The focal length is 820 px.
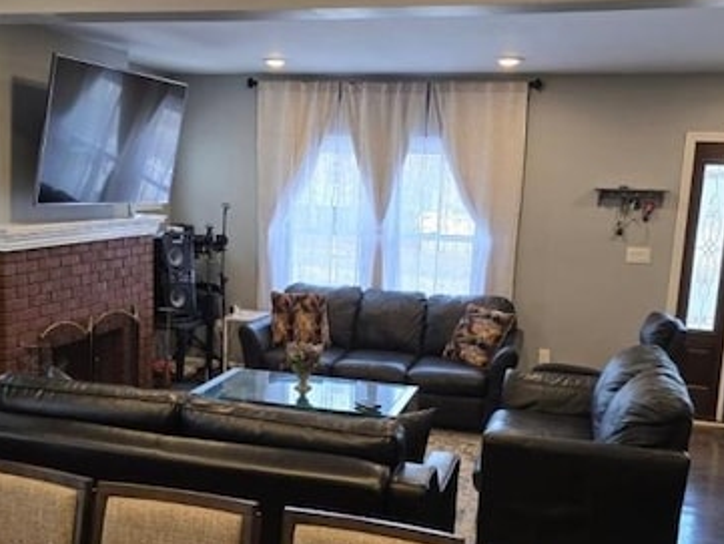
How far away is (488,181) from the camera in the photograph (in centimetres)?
635

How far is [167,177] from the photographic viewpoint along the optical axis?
5.84m

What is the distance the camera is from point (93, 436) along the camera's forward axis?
2.92 m

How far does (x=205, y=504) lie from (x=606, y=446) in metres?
2.00

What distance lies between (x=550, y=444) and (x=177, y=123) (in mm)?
3549

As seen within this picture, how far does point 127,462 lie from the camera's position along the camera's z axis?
2.85 m

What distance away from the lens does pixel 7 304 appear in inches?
169

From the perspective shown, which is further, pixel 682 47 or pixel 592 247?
pixel 592 247

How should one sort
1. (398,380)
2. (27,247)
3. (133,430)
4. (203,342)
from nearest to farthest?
(133,430), (27,247), (398,380), (203,342)

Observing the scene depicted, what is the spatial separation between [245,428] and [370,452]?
0.47 metres

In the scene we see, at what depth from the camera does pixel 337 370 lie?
5.76m

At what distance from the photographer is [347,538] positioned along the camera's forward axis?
190cm

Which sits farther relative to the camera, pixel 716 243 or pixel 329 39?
pixel 716 243

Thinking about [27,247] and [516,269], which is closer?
[27,247]

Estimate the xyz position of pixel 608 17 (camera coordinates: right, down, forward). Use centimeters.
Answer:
(117, -121, 411)

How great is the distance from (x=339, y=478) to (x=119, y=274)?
3236 mm

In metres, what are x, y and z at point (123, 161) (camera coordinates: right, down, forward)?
(-1.53, -0.70, 5.18)

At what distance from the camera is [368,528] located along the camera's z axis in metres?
1.90

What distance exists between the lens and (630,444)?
135 inches

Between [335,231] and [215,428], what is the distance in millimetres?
3888

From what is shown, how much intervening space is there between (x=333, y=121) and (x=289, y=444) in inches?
164

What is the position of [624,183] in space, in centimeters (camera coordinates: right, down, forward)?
(191, -64, 621)

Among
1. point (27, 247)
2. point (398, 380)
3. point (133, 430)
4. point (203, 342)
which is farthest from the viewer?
point (203, 342)
